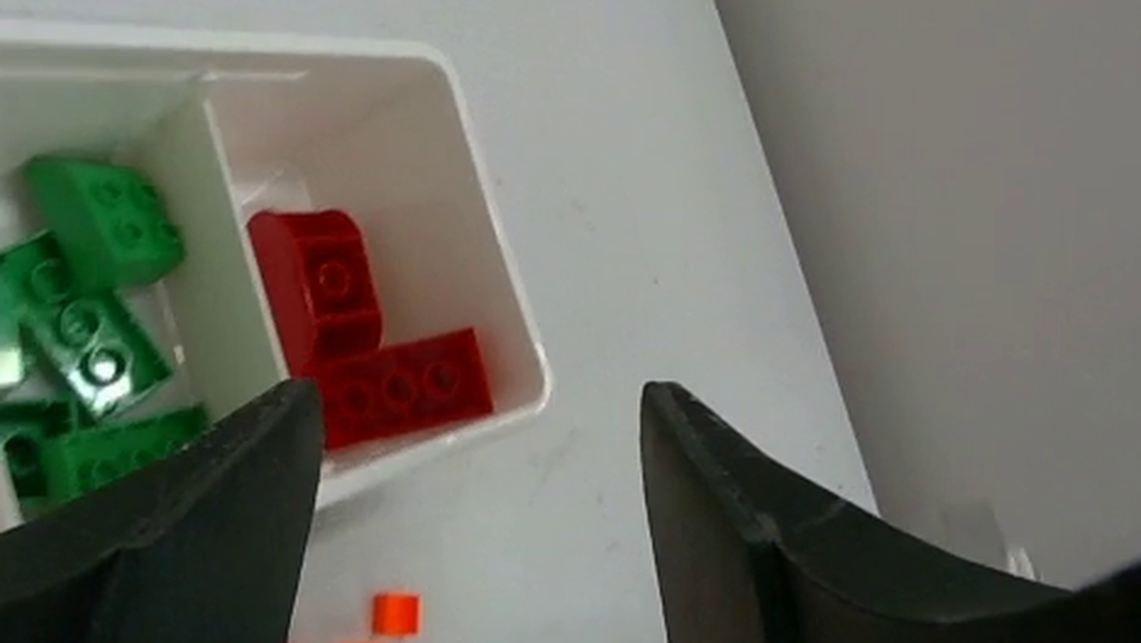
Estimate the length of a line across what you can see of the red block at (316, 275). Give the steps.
Real span ≈ 5.6 cm
Endpoints: (298, 214), (342, 359)
Span in the image = √((342 - 298)² + (359 - 214)²) = 152 px
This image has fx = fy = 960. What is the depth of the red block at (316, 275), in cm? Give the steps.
Distance from the camera = focal length · real span / span in the image = 960 · 5.6 / 152 = 35.4 cm
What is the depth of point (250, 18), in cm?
41.4
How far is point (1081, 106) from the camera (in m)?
0.59
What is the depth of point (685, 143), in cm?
63.1
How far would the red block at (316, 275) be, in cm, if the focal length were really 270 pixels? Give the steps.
Distance from the camera = focal length · real span / span in the image = 270 · 5.6 / 152 = 9.9 cm
